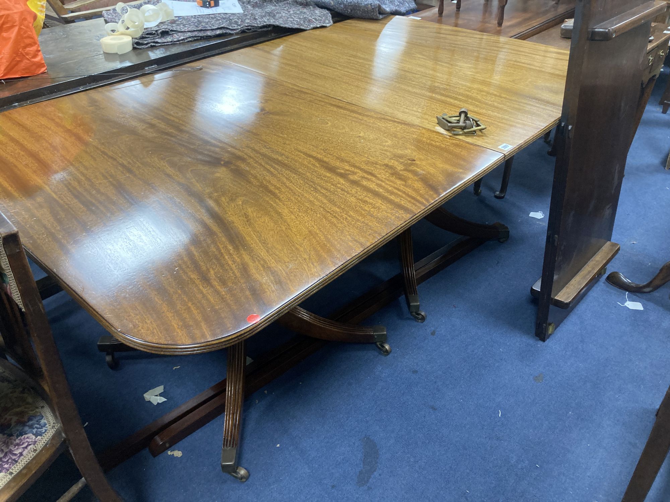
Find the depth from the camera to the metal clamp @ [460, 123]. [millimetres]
approx. 1895mm
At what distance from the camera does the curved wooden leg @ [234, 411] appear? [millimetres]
approx. 2084mm
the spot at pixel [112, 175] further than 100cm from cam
yes
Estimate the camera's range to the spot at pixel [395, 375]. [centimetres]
approx. 228cm
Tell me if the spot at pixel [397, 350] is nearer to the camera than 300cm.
yes
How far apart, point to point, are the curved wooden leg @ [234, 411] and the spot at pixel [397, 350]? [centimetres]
approx. 59cm
